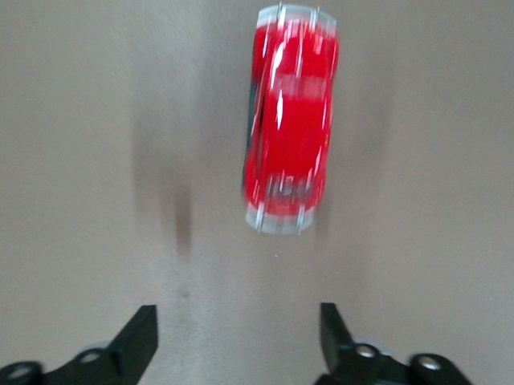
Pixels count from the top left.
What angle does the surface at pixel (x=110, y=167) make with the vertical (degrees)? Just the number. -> 90
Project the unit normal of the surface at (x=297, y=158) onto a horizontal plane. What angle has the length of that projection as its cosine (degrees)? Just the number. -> 84
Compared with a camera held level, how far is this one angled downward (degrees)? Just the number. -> 80
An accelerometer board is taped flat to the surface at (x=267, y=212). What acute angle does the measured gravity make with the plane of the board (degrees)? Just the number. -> 60
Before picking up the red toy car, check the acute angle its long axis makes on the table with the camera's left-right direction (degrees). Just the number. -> 83
